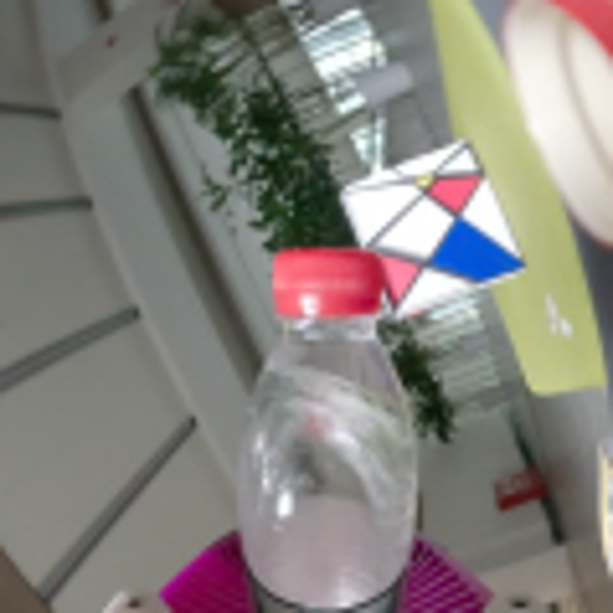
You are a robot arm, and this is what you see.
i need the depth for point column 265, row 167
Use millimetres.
3685

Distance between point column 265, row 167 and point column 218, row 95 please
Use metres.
0.755

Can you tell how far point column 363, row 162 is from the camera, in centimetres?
548.1

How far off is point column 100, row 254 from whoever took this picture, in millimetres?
3836

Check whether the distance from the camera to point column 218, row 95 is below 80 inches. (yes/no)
No.

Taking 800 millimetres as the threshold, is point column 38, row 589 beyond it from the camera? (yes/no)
Yes.

